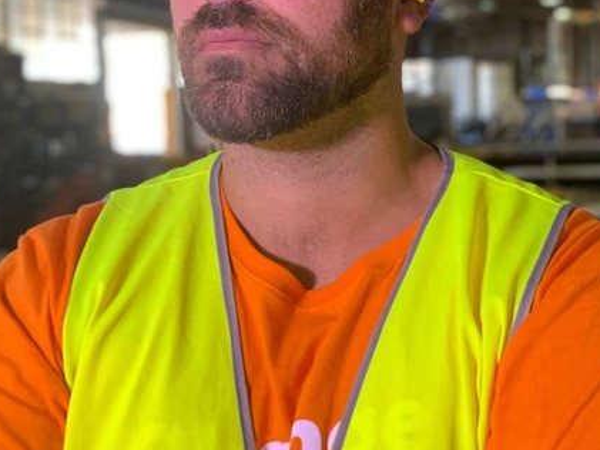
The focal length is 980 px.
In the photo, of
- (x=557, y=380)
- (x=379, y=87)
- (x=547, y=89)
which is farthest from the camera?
(x=547, y=89)

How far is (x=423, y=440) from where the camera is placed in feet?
3.39

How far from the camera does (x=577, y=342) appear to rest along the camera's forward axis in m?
1.00

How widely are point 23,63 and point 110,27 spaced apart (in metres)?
2.08

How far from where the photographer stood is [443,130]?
1075 cm

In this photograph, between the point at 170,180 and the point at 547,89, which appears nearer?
the point at 170,180

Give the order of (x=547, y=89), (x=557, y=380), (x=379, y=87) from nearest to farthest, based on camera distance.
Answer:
(x=557, y=380), (x=379, y=87), (x=547, y=89)

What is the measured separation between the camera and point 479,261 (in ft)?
3.62

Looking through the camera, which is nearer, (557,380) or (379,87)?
(557,380)

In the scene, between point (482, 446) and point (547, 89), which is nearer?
point (482, 446)

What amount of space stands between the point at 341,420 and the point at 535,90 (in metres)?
10.6

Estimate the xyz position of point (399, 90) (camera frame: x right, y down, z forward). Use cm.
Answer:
(13, -17, 125)

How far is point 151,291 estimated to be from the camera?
1112 millimetres

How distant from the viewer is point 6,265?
3.75ft

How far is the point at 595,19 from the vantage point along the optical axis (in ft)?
60.2

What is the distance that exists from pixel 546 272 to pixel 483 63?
1629 centimetres

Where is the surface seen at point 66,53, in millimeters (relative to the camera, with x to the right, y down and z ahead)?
(-1122, -826, 4722)

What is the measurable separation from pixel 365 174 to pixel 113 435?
421 mm

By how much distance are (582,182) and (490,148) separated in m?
0.82

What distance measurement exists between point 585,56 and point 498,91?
2.48 m

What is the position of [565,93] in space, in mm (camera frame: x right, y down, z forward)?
(3873, -1925, 14220)

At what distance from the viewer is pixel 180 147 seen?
291 centimetres

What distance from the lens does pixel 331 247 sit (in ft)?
3.90
